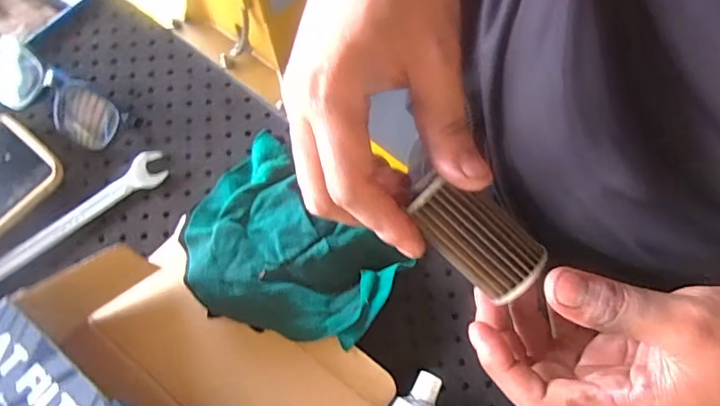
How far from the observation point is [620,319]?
0.213 meters

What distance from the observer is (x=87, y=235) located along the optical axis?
37.9 cm

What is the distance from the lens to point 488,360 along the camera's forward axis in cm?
23.8

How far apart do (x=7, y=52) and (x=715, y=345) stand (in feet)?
1.636

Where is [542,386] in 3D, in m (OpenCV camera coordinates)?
(0.084, 0.084, 0.230)

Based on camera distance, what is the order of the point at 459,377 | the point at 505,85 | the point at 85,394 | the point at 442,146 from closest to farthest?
the point at 442,146, the point at 85,394, the point at 459,377, the point at 505,85

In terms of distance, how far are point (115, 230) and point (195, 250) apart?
77 mm

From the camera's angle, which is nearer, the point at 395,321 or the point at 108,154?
the point at 395,321

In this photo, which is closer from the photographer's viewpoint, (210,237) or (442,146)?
(442,146)

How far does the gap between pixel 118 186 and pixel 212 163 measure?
2.75 inches

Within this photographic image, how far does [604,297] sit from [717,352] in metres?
0.048

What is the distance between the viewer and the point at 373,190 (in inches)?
8.57

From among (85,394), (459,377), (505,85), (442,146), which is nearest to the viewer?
(442,146)

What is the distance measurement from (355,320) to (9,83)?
32.4 cm

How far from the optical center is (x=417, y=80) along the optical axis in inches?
8.53

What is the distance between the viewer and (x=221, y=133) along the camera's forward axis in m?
0.407

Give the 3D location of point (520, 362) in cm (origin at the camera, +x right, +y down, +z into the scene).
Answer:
(7.6, 7.6, 23.9)

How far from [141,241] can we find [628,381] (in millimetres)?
323

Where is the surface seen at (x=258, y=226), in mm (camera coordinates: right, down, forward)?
(-70, 17, 359)

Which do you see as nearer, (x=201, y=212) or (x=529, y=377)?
(x=529, y=377)

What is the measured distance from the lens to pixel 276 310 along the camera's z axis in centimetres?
33.4

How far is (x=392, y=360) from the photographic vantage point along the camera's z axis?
1.123 feet

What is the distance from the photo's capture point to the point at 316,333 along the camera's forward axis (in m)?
0.330
